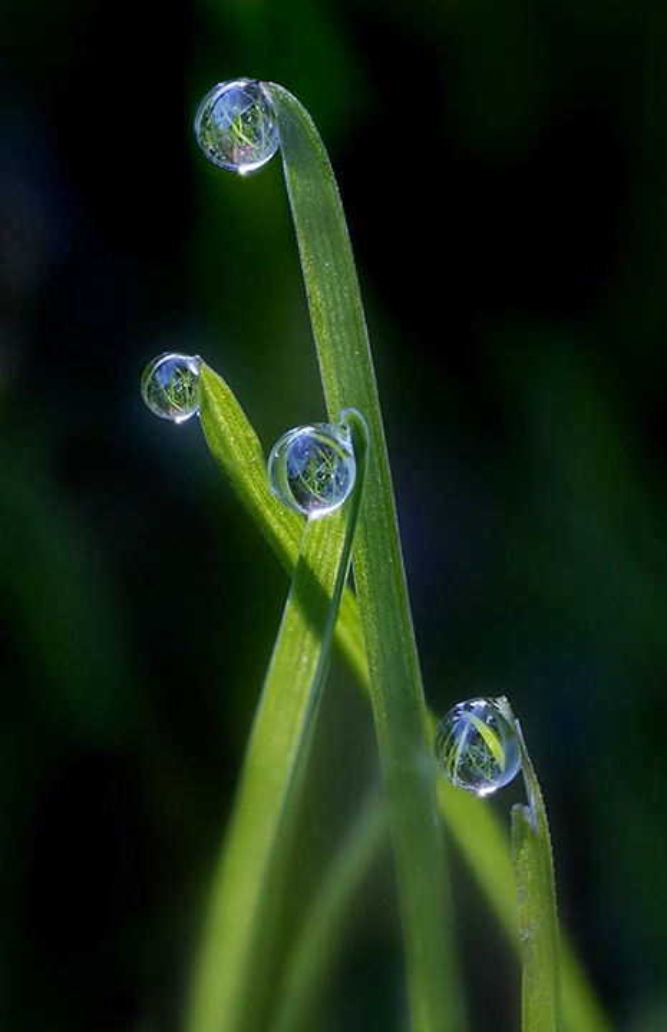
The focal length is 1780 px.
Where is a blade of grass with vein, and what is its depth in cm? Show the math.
Pixel: (452, 801)
Endpoints: (200, 389), (590, 1031)
Size in the image = √((590 - 200)² + (1031 - 389)²) = 751 px
Physical size ≈ 2.0 cm
Distance = focal length × physical size / size in the image = 1780 × 2.0 / 751 = 4.7 cm
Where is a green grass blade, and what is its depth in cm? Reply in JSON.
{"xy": [537, 903], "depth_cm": 4.1}
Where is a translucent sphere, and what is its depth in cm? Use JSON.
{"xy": [313, 467], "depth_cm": 4.1}
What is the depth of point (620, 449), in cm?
6.1
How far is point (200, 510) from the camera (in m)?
0.059
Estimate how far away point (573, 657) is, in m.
0.059
